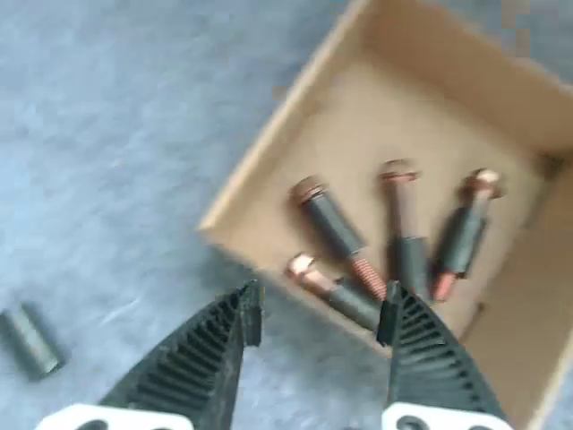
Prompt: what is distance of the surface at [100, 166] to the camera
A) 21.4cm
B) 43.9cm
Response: A

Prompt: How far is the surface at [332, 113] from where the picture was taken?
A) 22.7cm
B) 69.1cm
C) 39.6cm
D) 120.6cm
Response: A

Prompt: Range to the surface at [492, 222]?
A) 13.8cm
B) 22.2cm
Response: B

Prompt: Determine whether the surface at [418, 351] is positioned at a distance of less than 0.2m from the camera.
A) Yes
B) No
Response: A

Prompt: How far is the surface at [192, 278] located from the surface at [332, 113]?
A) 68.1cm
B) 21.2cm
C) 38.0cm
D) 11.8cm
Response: D

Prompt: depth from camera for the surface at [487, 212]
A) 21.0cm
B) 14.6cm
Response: A

